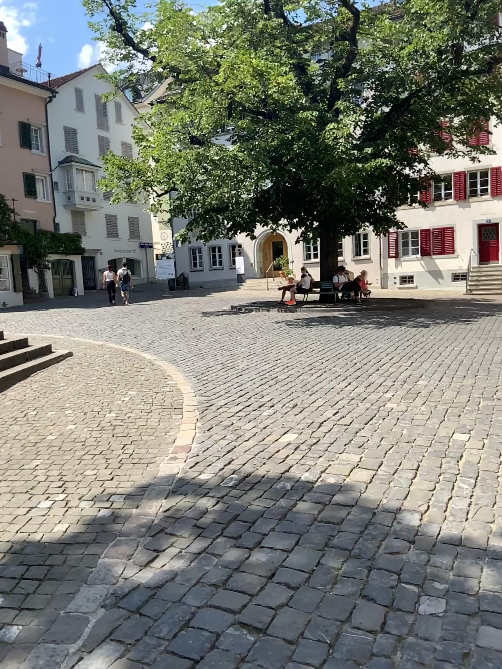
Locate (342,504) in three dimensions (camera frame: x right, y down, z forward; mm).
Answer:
(555, 1054, 3412)

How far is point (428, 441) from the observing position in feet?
14.4

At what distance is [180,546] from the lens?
3014mm

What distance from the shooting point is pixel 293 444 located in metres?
4.49

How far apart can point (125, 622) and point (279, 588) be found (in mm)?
695

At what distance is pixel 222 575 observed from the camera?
270 cm

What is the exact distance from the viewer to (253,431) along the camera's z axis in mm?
4832

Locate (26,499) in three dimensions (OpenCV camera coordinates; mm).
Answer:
(-1501, 1108, 3699)

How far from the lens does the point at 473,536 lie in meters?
2.96

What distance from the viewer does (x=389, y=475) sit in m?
3.82

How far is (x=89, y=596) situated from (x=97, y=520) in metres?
0.77

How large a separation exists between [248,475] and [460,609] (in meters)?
1.82

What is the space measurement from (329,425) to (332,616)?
2.58 meters

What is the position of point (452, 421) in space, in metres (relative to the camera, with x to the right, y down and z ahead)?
(1.72, 0.76, 4.79)

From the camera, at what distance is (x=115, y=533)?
3.19 meters

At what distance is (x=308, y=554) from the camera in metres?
2.84
